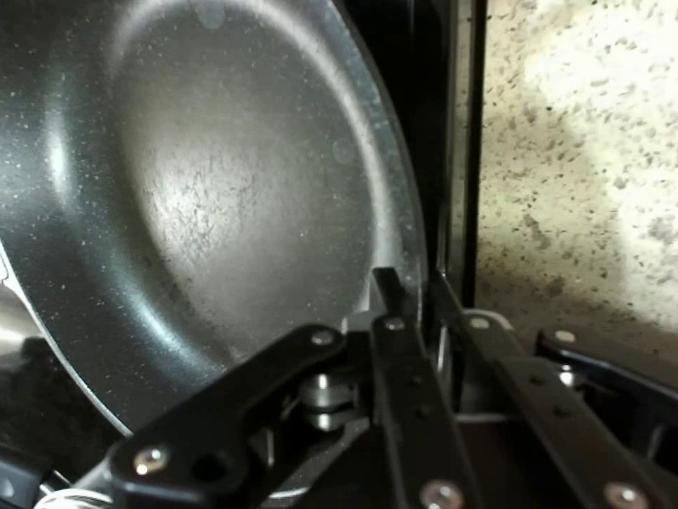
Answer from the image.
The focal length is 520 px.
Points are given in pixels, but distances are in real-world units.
Between the point at column 508, row 272 and the point at column 623, row 47, the distance is 5in.
Of the point at column 508, row 272 and the point at column 623, row 47, the camera is closer to the point at column 623, row 47.
The 3D distance between the point at column 54, row 455 and the point at column 321, row 373 comes to 17in.
The point at column 123, row 346 has a depth from the camera of 10in.
The camera is separated from the point at column 94, row 256 by 11in.
The point at column 54, row 455 has a depth from the camera of 17in.
